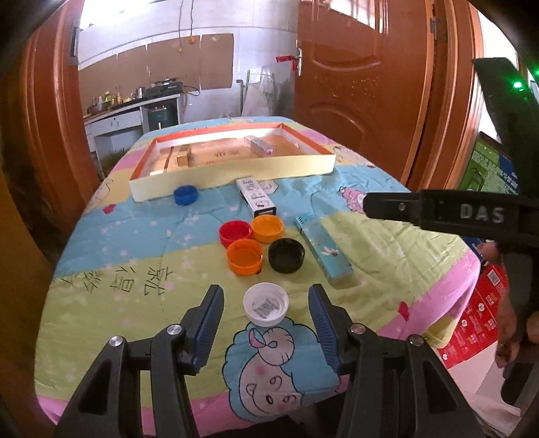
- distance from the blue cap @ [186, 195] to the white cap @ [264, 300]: 17 centimeters.
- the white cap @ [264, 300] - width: 3 centimeters.
